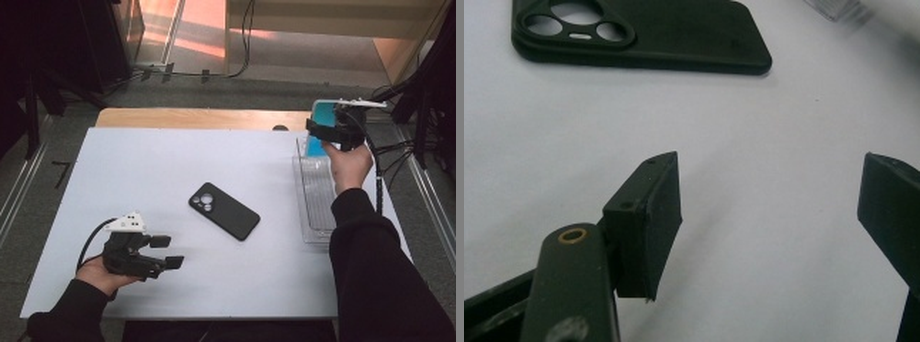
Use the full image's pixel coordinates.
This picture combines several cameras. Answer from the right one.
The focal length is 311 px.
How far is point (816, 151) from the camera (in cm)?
21.7
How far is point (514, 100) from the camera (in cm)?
15.6
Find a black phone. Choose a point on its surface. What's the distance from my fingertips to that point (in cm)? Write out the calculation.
Where the fingertips would meet: at (766, 176), depth ≈ 11.2 cm
Black phone: at (644, 34), depth ≈ 19.8 cm
Ahead = object depth − fingertip depth = 19.8 − 11.2 = 8.6 cm
Right of the fingertips ≈ -7.1 cm
Down from the fingertips ≈ -9.0 cm
Total distance = √(ahead² + right² + down²) = √(8.6² + (-7.1)² + (-9.0)²) = 14.3 cm
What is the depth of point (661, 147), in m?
0.17
